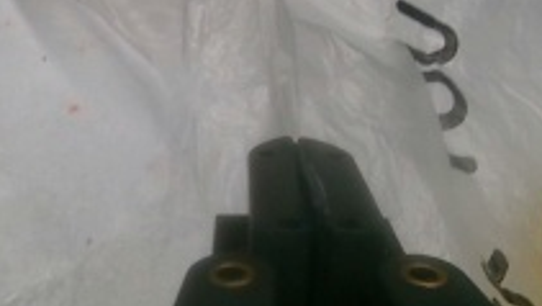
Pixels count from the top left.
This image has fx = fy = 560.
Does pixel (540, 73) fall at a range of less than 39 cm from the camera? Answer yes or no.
yes
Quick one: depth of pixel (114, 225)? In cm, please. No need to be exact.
approx. 19 cm
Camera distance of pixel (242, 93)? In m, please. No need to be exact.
approx. 0.23 m
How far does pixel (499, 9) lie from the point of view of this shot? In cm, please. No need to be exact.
approx. 29 cm
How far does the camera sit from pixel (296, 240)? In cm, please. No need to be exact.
approx. 8 cm
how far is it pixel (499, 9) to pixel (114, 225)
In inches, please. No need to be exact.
approx. 9 in
